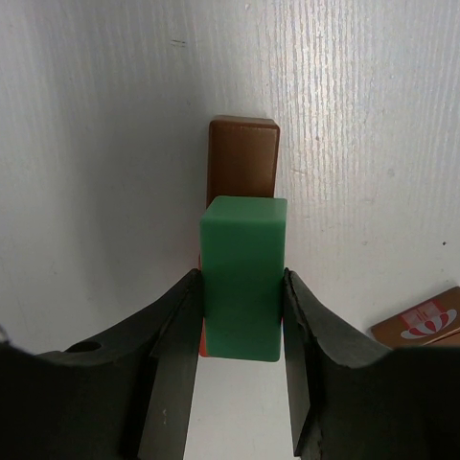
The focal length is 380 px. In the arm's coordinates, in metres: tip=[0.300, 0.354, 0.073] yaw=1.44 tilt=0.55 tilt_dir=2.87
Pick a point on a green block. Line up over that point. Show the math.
Green block: pixel (241, 227)
Going straight down, the gripper lands at: (244, 277)
Error right in the image ≈ -0.001 m
Error up in the image ≈ 0.024 m
Image right, in the arm's axes = (cos(yaw), sin(yaw)) = (cos(1.44), sin(1.44)) = (0.130, 0.991)
Image up, in the arm's axes = (-sin(yaw), cos(yaw)) = (-0.991, 0.130)
Move = error right × image right + error up × image up = -0.001 × (0.130, 0.991) + 0.024 × (-0.991, 0.130) = (-0.024, 0.002) m
New position = tip + move = (0.300, 0.354) + (-0.024, 0.002) = (0.276, 0.356) m
Length of the move = √((-0.024)² + 0.002²) = 0.024 m
Lined up before moving (within 0.02 m)? 0.024 ≥ 0.02, so no
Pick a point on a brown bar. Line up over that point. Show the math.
Brown bar: pixel (243, 144)
Going straight down, the gripper lands at: (244, 277)
Error right in the image ≈ 0.002 m
Error up in the image ≈ 0.049 m
Image right, in the arm's axes = (cos(yaw), sin(yaw)) = (cos(1.44), sin(1.44)) = (0.130, 0.991)
Image up, in the arm's axes = (-sin(yaw), cos(yaw)) = (-0.991, 0.130)
Move = error right × image right + error up × image up = 0.002 × (0.130, 0.991) + 0.049 × (-0.991, 0.130) = (-0.048, 0.008) m
New position = tip + move = (0.300, 0.354) + (-0.048, 0.008) = (0.252, 0.362) m
Length of the move = √((-0.048)² + 0.008²) = 0.049 m
Lined up before moving (within 0.02 m)? 0.049 ≥ 0.02, so no
